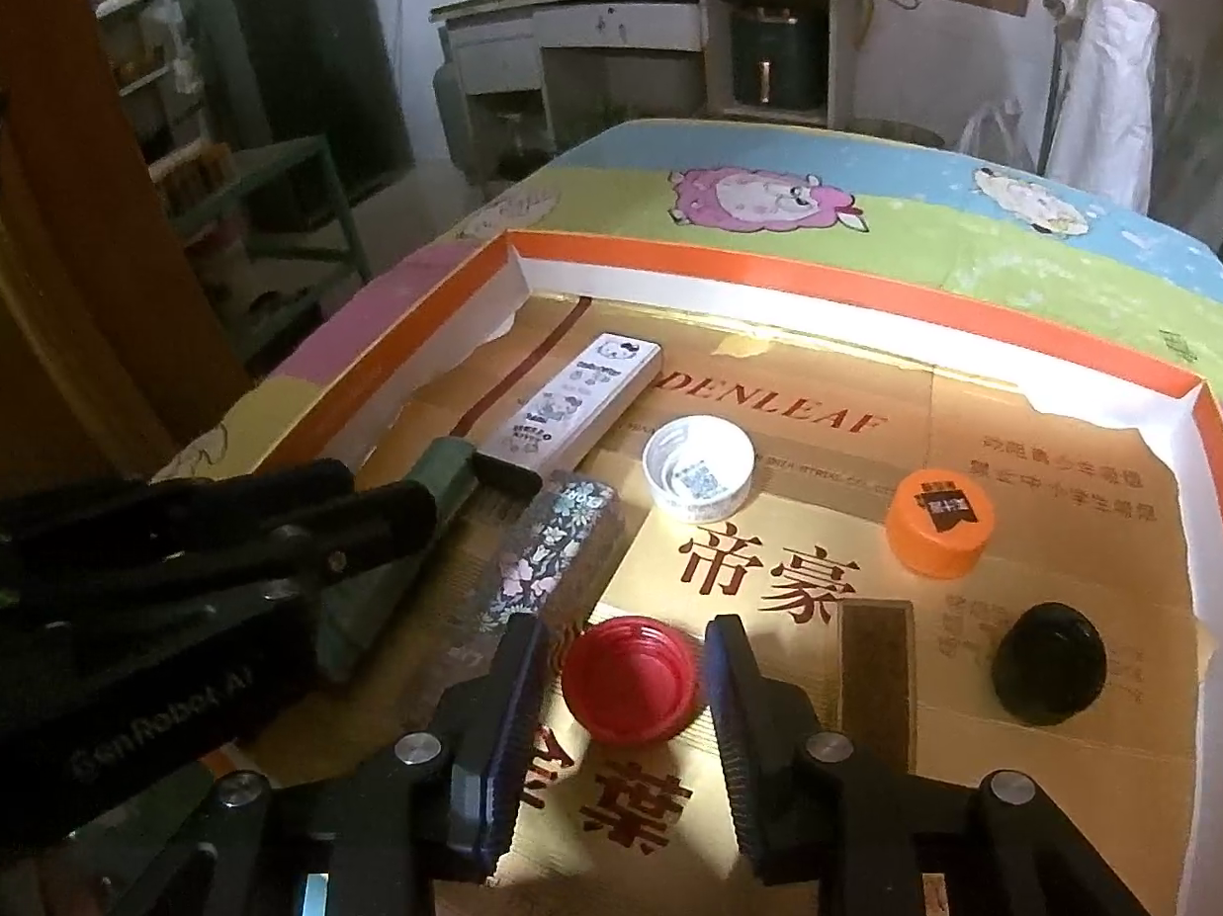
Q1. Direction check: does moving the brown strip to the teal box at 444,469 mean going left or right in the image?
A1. left

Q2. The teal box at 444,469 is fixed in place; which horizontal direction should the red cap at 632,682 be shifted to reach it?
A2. left

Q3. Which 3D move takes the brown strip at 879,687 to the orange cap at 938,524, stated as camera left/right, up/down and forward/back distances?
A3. right 2.7 centimetres / up 3.1 centimetres / forward 2.8 centimetres

